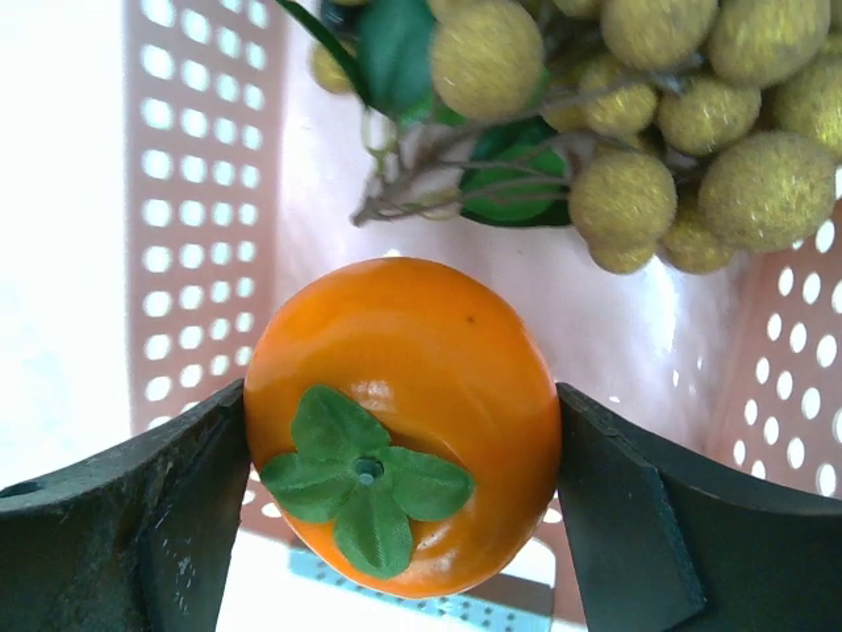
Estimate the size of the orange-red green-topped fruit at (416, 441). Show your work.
Physical span: about 7.6 cm
Opposite edges: (319, 278), (494, 573)
Span in pixels = sqrt((494 - 319)^2 + (573 - 278)^2) = 343 px
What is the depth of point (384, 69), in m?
0.158
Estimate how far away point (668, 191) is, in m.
0.134
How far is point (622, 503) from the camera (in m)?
0.098
